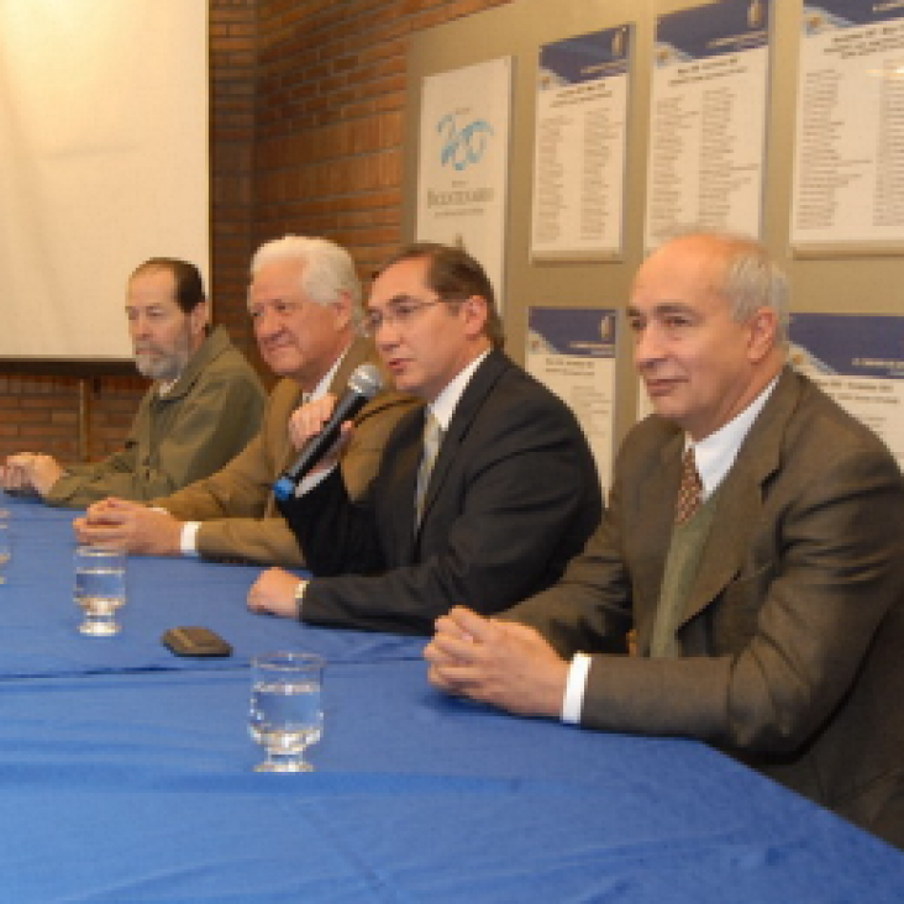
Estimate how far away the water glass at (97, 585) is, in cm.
238.3
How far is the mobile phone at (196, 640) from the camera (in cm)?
218.0
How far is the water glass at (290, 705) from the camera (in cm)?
160.3
